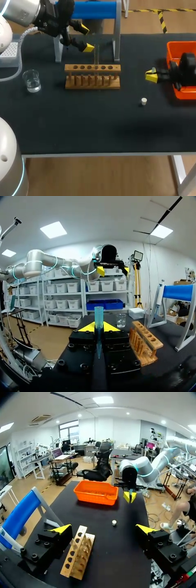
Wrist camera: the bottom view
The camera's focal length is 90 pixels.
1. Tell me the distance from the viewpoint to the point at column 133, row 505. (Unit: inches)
roughly 22.4 in
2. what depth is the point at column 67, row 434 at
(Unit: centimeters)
roughly 476.7 cm
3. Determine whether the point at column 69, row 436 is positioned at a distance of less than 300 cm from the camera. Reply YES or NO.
NO
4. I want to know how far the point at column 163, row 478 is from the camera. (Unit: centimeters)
roughly 257.7 cm
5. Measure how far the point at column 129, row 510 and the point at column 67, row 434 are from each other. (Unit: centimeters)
roughly 624.8 cm
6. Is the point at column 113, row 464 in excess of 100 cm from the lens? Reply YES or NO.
YES
